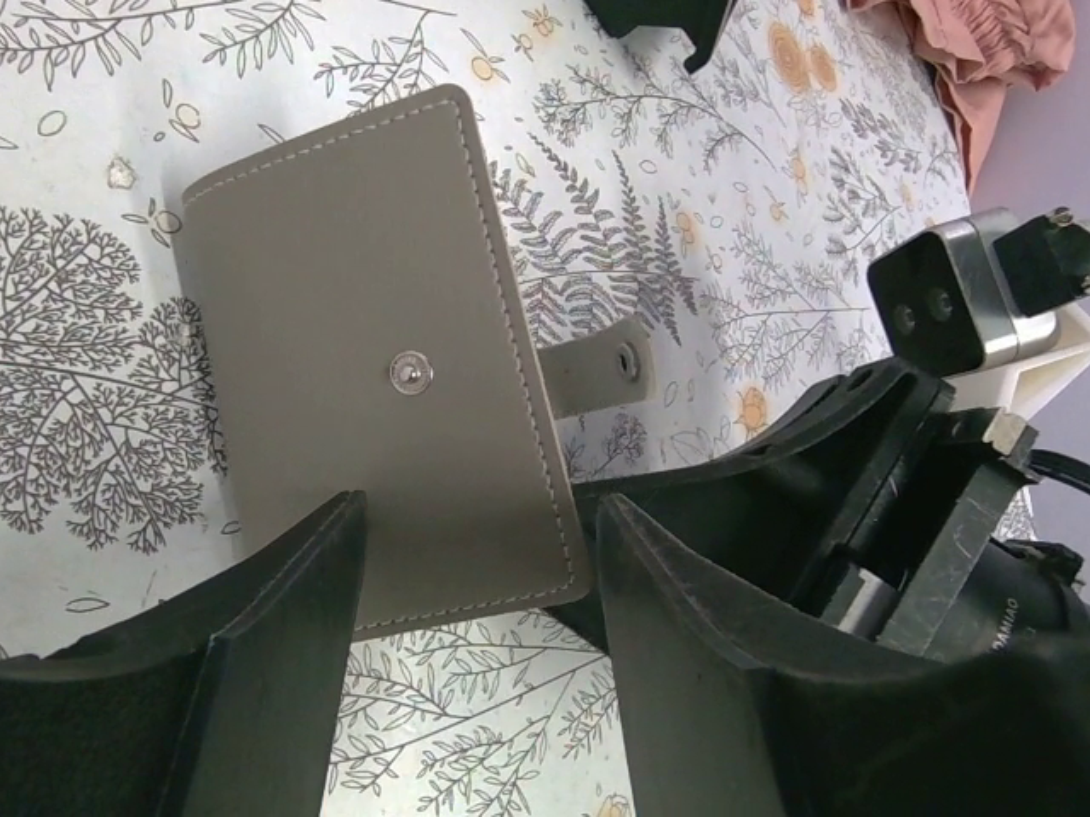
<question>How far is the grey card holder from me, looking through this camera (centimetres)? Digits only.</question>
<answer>14.9</answer>
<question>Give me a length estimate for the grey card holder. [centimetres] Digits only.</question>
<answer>10.3</answer>
